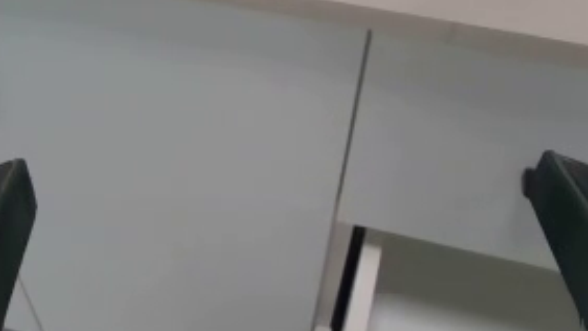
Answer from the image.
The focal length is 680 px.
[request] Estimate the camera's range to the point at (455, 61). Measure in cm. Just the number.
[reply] 43
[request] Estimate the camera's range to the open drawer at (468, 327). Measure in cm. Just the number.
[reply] 74
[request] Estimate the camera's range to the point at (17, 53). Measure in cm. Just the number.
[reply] 51
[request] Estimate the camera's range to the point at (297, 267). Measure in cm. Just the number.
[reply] 63
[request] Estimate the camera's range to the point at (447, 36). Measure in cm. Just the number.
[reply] 41
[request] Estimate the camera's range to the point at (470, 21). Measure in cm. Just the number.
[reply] 40
